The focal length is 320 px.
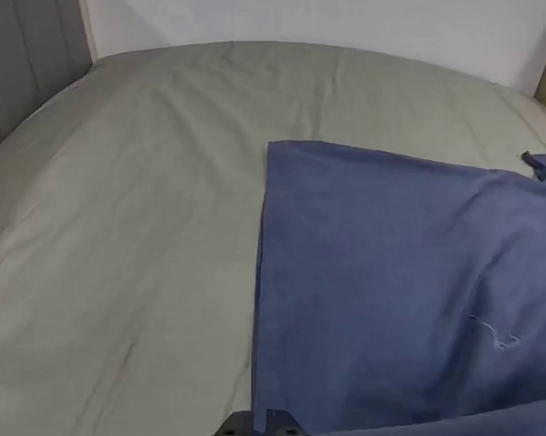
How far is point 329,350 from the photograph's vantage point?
208 millimetres

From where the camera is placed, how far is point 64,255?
267 mm

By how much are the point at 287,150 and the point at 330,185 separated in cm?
8.0

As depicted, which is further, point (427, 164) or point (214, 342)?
point (427, 164)

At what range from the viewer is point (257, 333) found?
21.6 centimetres

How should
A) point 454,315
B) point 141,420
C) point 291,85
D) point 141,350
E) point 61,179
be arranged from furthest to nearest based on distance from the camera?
point 291,85
point 61,179
point 454,315
point 141,350
point 141,420

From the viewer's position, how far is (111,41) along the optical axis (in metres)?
0.855

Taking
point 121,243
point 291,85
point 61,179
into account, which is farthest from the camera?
point 291,85

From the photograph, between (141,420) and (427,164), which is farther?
(427,164)

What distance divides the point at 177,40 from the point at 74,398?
984 mm

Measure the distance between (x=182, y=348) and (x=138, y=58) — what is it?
0.843m

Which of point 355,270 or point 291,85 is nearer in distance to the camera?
point 355,270

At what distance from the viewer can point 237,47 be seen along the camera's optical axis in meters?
0.814

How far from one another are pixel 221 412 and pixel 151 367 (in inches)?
2.32

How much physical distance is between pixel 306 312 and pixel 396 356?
0.244 feet

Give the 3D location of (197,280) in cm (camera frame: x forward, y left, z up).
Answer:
(25.0, 6.0, -4.9)

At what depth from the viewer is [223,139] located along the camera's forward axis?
416mm

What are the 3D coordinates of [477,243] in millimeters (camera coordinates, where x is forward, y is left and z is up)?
(290, -208, -18)

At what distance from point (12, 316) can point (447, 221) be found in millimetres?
429

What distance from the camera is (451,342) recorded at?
212mm

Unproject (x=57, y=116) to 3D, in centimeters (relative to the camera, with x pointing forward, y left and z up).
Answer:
(52.1, 40.4, 21.5)

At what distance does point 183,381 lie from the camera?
18.8 centimetres

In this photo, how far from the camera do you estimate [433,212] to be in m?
0.321
